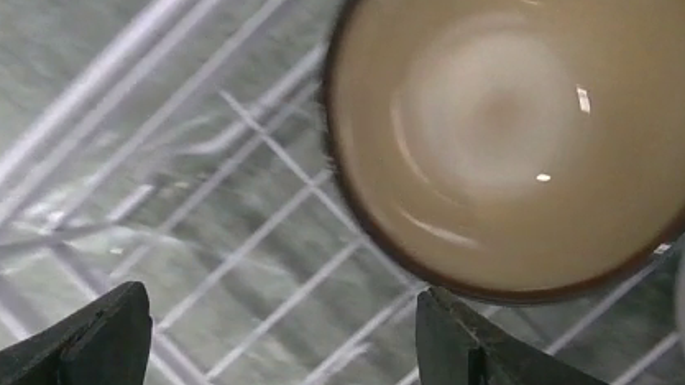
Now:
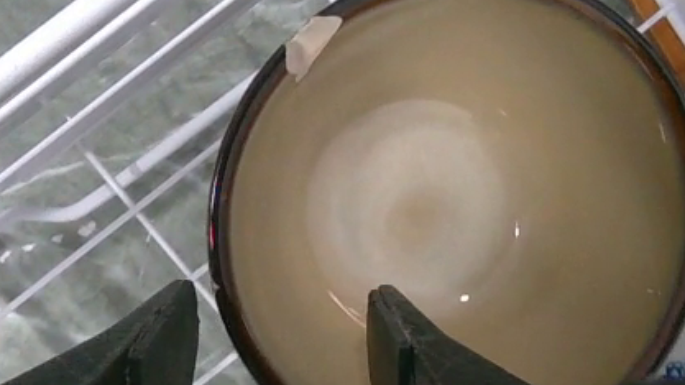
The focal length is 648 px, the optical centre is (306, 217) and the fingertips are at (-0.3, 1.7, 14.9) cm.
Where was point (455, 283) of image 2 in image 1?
[536, 168]
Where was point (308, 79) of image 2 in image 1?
[388, 0]
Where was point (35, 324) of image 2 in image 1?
[192, 247]
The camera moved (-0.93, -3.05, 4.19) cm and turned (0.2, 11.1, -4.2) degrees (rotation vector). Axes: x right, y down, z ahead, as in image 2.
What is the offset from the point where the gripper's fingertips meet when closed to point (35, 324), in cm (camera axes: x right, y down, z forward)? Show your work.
Same point in image 1: (192, 247)
Lens distortion: small
Corrected for the turn = (192, 247) rotated by (-0.2, -11.1, 4.2) degrees = (54, 237)
Parallax in y = 237 - 324 = -87 px
Pixels from centre = 237 - 217 = 20 px
Depth = (focal length × move down - pixels from centre × move ahead) / parallax = (648 × (-3.05) - 20 × 4.19) / (-87) = (-1976.4 - 83.8) / (-87) = -2060.2 / (-87) = 23.7 cm
Right of the camera = (x - centre x) × depth / focal length = (35 - 306) × 23.7 / 648 = -9.9 cm
Down from the camera = (y - centre y) × depth / focal length = (324 - 217) × 23.7 / 648 = 3.9 cm
From the fingertips = (right, down, depth) - fingertips = (-9.9, 3.9, 23.7) - (-0.3, 1.7, 14.9) = (-9.6, 2.2, 8.8) cm
Between the fingers? no
